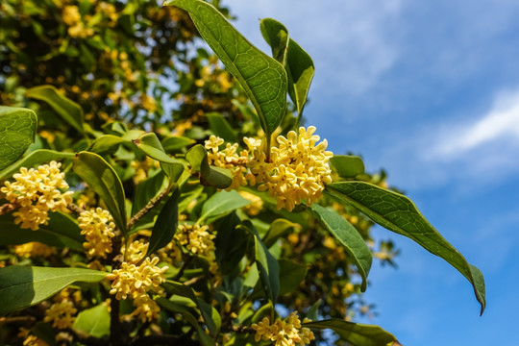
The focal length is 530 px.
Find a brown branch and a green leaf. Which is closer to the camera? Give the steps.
Brown branch: pixel (146, 209), depth: about 29.8 cm
Green leaf: pixel (406, 224), depth: about 26.0 cm
Depths: 26.0 < 29.8
Closer to the camera: green leaf
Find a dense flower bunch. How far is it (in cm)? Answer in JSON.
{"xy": [282, 168], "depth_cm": 26.2}
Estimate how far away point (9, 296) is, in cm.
24.3
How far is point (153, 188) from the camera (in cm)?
35.3
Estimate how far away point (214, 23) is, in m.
0.236
